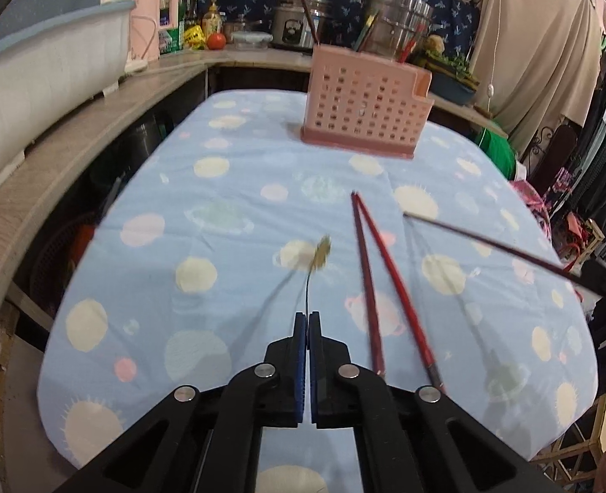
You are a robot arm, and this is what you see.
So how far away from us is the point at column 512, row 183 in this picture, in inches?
The depth of the point at column 512, row 183 is 34.9 inches.
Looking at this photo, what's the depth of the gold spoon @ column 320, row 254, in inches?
From the lens, the gold spoon @ column 320, row 254 is about 8.9 inches away.
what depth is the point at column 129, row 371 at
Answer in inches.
The distance between the camera and the point at column 129, row 371 comes out to 5.4 inches.
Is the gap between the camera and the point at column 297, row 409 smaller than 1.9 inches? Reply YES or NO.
NO.
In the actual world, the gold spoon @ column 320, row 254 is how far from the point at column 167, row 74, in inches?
The actual distance between the gold spoon @ column 320, row 254 and the point at column 167, row 74 is close to 18.6 inches.
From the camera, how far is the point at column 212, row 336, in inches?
The point at column 212, row 336 lies at roughly 6.6 inches from the camera.
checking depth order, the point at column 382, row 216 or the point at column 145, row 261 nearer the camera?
Of the point at column 382, row 216 and the point at column 145, row 261, the one in front from the camera's view is the point at column 145, row 261.
